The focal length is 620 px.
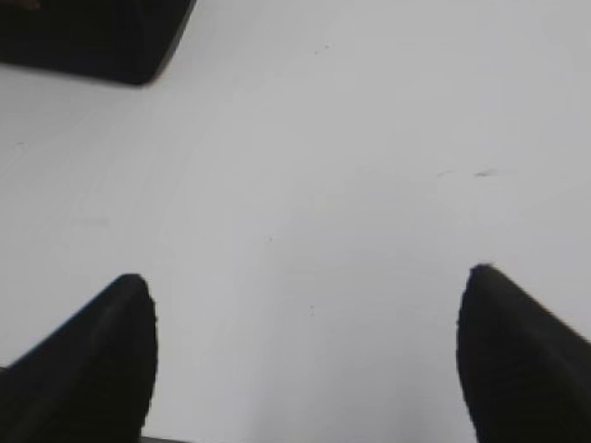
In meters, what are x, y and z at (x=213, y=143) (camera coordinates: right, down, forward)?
(-0.054, -0.052, 0.410)

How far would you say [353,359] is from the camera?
1.118ft

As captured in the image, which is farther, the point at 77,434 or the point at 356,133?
the point at 356,133

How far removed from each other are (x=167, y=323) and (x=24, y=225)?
0.349 ft

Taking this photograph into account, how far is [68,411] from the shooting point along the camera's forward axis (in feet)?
0.269

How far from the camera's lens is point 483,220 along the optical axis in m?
0.389

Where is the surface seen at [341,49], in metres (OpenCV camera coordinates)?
(0.035, -0.129, 0.460)

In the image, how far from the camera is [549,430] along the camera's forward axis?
0.083 m

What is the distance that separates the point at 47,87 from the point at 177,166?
0.365 feet

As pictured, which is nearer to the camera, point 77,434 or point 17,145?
point 77,434

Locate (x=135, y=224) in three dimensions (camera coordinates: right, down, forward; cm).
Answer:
(-9.5, 0.2, 37.7)

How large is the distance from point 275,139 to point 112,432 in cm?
32.7

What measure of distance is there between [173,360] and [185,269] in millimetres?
53

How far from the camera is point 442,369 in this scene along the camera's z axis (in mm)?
340

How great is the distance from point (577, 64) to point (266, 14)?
23.9cm

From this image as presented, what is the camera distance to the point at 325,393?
0.331 metres

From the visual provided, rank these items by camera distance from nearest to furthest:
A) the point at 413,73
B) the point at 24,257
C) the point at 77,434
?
1. the point at 77,434
2. the point at 24,257
3. the point at 413,73

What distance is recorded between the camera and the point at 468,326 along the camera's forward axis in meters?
0.115

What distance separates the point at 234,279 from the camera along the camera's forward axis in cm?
36.2

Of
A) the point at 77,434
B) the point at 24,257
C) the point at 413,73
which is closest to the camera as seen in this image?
the point at 77,434

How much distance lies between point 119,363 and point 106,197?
0.301m

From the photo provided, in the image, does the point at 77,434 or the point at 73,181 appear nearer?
the point at 77,434

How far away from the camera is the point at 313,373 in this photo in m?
0.336
